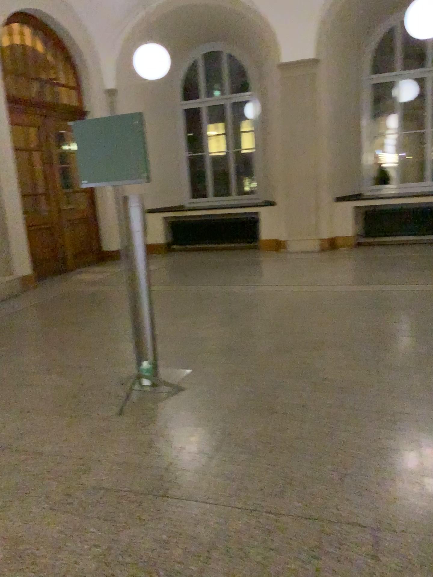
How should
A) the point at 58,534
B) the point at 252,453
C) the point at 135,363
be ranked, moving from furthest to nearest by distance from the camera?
the point at 135,363, the point at 252,453, the point at 58,534

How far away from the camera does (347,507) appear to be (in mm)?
2020

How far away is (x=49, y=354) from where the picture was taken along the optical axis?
4234mm

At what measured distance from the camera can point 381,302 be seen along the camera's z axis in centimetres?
497

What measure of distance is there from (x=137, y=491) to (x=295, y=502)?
0.72m

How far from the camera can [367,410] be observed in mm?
2830

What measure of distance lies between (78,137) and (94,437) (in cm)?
180

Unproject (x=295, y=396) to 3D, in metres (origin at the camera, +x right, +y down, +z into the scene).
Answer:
(0.51, 0.73, 3.06)

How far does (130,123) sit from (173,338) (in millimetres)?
2129

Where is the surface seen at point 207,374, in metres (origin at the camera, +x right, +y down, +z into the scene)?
(-0.06, 0.68, 3.54)

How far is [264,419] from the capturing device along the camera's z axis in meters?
2.81

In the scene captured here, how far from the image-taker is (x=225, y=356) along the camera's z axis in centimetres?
388

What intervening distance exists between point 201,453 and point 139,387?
3.13ft

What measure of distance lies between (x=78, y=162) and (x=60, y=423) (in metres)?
1.63

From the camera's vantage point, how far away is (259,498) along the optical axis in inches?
83.3

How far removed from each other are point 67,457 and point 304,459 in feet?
4.06

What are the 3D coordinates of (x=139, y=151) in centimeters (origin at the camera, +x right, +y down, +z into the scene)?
(-46, -79, 289)

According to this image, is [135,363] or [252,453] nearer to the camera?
[252,453]

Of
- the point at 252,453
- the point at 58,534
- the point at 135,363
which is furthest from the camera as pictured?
the point at 135,363

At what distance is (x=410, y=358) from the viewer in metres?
3.55

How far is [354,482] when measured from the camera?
2.18m

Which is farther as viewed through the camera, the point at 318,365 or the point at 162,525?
the point at 318,365
